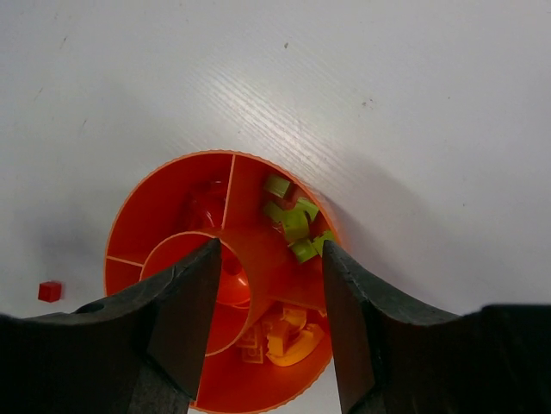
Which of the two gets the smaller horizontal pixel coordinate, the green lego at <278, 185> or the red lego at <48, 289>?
the red lego
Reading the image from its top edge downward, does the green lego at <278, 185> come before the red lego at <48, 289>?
yes
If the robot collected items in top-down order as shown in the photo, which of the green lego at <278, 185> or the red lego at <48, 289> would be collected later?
the red lego
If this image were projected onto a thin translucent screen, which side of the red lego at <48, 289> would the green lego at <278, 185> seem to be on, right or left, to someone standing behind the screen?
left
